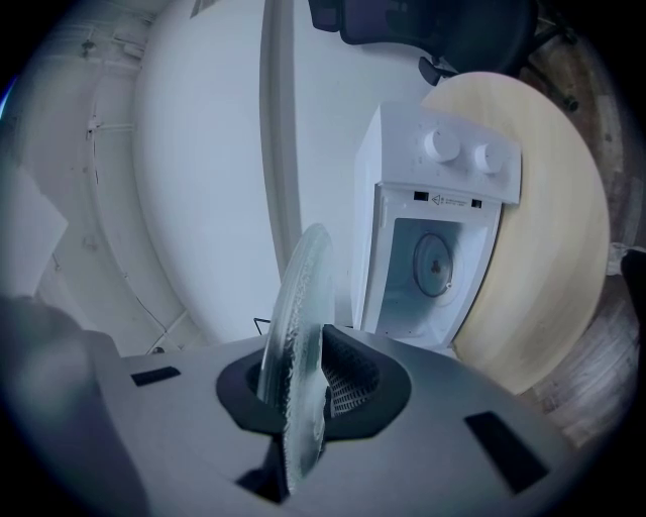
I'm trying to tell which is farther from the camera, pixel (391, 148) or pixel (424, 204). pixel (424, 204)
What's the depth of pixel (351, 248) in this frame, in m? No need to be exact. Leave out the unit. 1.04
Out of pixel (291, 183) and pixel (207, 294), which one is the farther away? pixel (207, 294)
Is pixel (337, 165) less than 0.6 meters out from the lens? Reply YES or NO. NO
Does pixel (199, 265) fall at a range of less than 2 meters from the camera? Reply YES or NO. YES
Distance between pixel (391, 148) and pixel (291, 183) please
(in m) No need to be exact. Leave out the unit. 0.86
